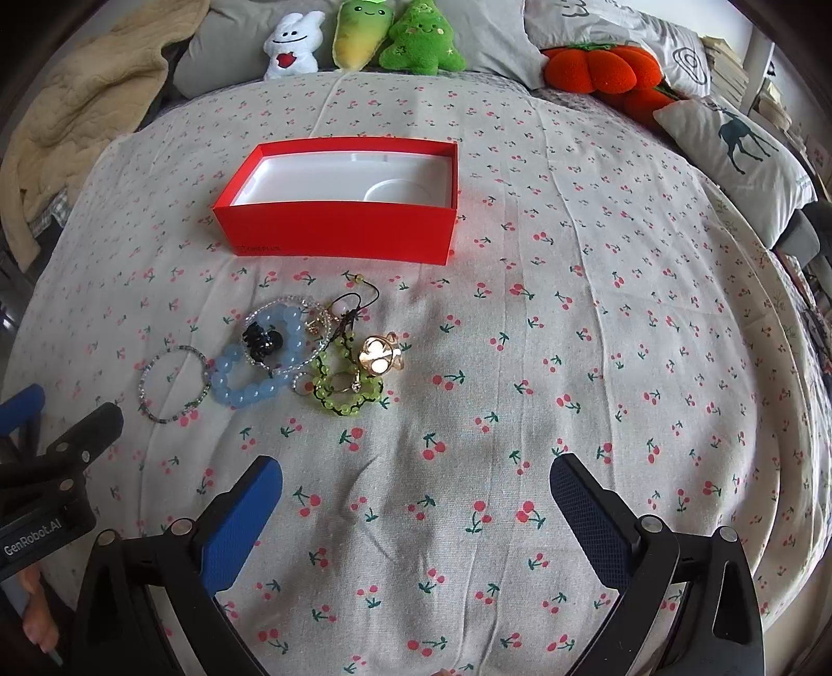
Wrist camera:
the tiny gold-coloured trinket physical width: 27 mm
farther of the red box and the cherry-print bedspread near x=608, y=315: the cherry-print bedspread
